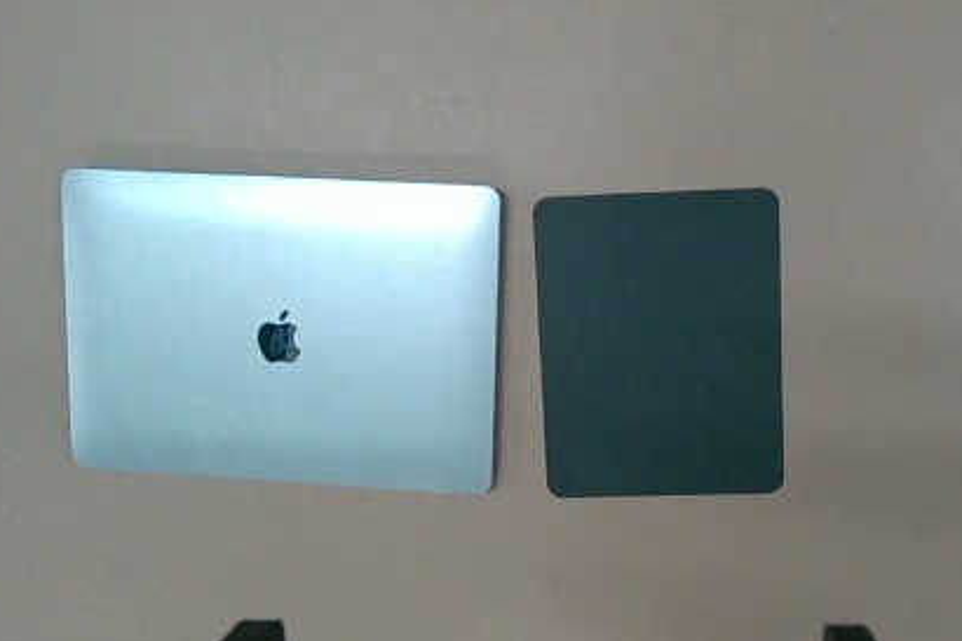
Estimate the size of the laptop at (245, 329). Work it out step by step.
Physical size ≈ 30.6 cm
Endpoints: (67, 322), (496, 340)
Apparent size = sqrt((496 - 67)^2 + (340 - 322)^2) = 429 px
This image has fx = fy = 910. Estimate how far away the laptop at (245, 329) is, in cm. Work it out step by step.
Distance from the camera = focal length * physical size / apparent size = 910 * 30.6 / 429 = 64.9 cm
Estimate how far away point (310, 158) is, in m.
0.615
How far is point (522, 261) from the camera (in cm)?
61.7
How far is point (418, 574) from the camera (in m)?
0.650
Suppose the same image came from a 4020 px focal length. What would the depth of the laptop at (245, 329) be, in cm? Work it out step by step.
Distance from the camera = focal length * physical size / apparent size = 4020 * 30.6 / 429 = 286.7 cm
